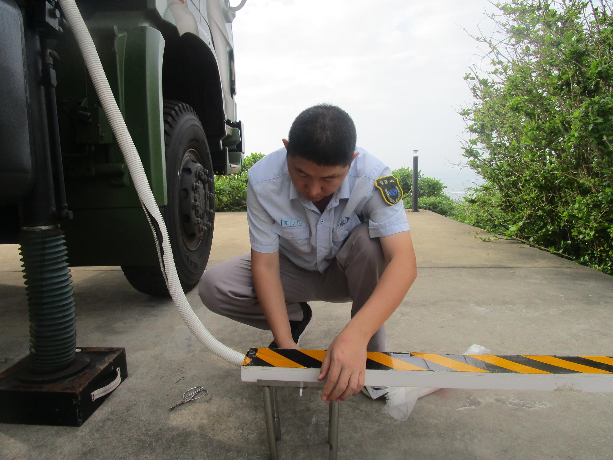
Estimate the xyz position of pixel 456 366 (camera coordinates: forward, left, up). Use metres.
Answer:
(0.90, -0.32, -0.29)

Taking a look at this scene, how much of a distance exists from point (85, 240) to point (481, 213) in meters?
3.71

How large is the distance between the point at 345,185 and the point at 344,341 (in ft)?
1.76

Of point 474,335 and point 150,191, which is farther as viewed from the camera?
point 474,335

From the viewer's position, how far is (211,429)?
1146 mm

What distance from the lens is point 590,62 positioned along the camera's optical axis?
8.29ft

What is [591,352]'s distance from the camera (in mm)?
1562

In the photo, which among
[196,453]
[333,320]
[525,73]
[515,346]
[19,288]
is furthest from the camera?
[525,73]

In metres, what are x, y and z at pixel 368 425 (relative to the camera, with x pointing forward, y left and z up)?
(1.16, -0.17, -0.54)

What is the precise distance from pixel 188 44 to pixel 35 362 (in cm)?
152

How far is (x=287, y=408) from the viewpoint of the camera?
1.25 m

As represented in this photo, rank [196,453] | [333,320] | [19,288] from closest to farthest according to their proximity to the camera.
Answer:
[196,453] < [333,320] < [19,288]

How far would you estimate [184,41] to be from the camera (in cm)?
194

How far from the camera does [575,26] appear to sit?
2.64 meters

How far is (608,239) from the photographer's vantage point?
8.66ft

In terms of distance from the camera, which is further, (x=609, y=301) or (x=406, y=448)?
(x=609, y=301)

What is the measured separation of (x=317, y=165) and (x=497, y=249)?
2.71 metres

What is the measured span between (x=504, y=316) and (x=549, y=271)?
3.19 feet

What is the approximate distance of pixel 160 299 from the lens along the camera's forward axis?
2.24 m

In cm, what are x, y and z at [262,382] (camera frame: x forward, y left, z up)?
(90, 9, -33)

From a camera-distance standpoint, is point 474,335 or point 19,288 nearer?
point 474,335

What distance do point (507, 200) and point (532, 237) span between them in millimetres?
471

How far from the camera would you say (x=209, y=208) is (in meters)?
2.21
